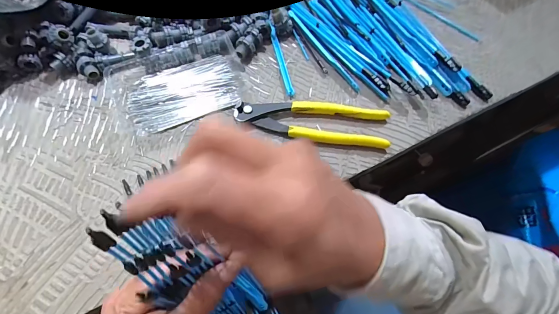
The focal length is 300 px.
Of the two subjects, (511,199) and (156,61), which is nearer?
(156,61)

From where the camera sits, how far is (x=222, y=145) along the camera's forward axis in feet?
0.43

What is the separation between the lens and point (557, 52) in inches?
13.82

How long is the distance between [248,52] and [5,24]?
292 millimetres

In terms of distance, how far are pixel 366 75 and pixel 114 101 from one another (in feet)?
0.97

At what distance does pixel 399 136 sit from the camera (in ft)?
1.07

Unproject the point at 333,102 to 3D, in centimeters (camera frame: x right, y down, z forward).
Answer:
(6.2, -6.3, 34.9)

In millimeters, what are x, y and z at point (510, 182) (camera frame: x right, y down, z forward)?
(476, 52, 622)

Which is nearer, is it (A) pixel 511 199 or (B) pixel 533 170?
(B) pixel 533 170

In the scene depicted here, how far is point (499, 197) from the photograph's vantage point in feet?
2.12

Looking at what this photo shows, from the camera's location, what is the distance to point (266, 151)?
0.455ft

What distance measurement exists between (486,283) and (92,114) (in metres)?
0.40

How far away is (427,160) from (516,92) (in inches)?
20.96

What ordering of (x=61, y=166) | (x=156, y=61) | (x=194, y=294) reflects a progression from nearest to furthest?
(x=194, y=294)
(x=61, y=166)
(x=156, y=61)

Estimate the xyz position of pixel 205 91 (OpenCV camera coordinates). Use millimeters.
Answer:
(-89, -79, 361)

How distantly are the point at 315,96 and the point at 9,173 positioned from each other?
1.120 ft

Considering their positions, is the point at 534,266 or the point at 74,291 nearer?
the point at 534,266

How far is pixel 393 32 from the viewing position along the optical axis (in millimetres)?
370

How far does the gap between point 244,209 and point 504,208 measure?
67.7 cm

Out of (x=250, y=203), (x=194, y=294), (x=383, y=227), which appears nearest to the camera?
(x=250, y=203)

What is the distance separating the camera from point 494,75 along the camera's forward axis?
1.159ft

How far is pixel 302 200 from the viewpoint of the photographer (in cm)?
12.4

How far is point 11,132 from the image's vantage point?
34.1cm
